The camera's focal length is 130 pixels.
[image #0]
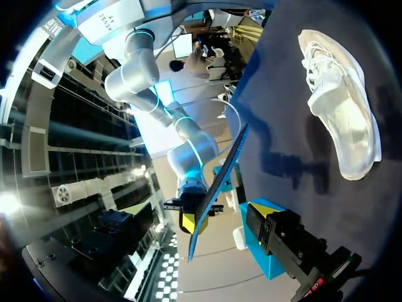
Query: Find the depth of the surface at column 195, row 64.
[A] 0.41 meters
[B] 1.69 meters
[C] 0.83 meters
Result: B
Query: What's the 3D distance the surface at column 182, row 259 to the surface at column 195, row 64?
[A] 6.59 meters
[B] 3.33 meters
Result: B
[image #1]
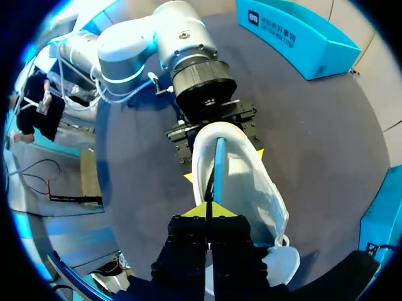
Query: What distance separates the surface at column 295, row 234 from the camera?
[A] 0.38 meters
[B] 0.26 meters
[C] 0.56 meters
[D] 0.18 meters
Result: D
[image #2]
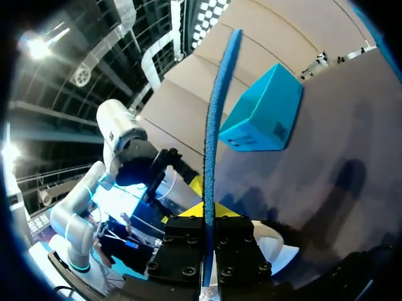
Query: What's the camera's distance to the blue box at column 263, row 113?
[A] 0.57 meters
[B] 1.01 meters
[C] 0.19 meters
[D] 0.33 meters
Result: D
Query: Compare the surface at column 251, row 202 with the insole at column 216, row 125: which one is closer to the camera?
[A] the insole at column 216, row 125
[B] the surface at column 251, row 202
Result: A
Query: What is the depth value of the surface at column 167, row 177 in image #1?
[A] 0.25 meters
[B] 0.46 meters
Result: A
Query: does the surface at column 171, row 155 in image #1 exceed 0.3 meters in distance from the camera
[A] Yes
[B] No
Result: B
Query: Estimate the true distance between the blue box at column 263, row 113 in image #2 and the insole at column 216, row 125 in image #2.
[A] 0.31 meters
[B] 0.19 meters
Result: A
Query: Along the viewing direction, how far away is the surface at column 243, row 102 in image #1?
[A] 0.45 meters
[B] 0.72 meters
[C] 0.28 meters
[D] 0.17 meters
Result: D
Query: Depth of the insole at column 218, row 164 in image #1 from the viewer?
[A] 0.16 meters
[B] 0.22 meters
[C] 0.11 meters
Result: C
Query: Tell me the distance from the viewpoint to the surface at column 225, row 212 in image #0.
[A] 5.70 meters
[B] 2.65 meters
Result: B
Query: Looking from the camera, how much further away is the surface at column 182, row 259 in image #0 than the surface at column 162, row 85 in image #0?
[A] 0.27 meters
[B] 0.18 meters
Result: A
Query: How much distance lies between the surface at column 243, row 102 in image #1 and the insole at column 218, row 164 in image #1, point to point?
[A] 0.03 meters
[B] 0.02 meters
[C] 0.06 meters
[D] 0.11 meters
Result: D
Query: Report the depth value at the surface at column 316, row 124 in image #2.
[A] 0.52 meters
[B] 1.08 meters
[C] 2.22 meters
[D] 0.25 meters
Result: D
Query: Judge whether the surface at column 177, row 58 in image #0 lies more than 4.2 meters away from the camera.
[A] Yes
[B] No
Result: B
